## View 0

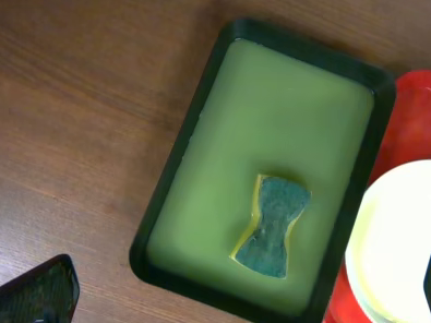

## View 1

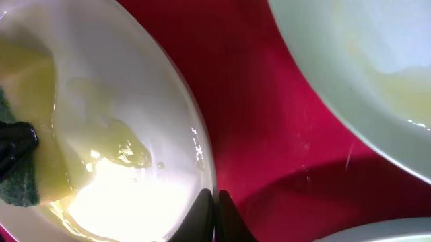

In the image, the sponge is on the left.
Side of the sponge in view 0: right.
